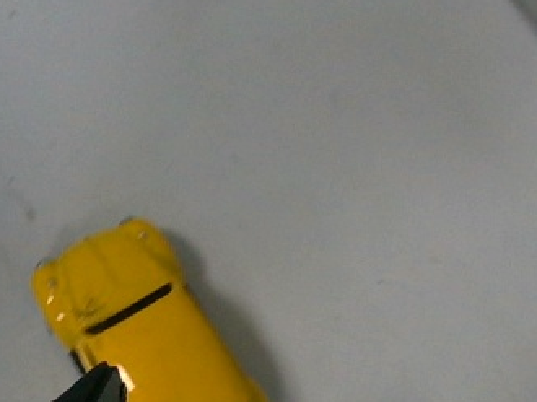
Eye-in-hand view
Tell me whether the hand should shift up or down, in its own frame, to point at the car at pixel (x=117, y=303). down
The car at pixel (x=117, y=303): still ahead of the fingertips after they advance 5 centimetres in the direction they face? yes
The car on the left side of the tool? yes
